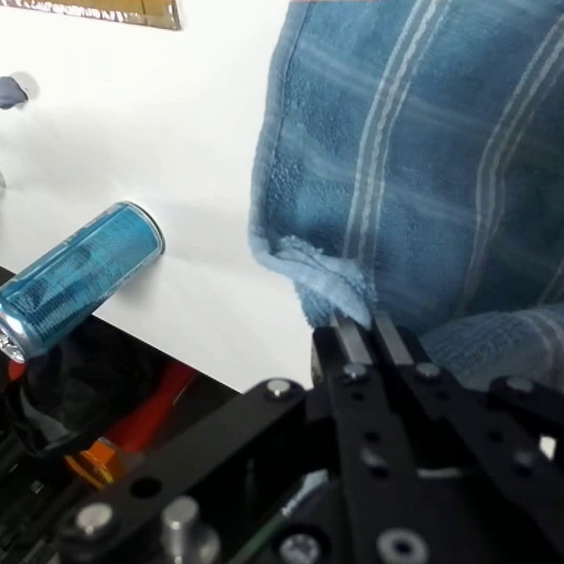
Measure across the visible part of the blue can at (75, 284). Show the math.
Actual span ~ 6.2 cm
Endpoints: (48, 251), (95, 309)
Span in pixels = sqrt((95 - 48)**2 + (309 - 251)**2) = 75 px
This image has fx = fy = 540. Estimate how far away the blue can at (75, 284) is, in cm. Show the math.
Distance from the camera = focal length * actual span / span in pixels = 540 * 6.2 / 75 = 44.6 cm
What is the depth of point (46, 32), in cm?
41.9
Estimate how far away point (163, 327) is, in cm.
63.4
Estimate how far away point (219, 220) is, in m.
0.443
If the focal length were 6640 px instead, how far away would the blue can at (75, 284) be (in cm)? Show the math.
Distance from the camera = focal length * actual span / span in pixels = 6640 * 6.2 / 75 = 548.9 cm
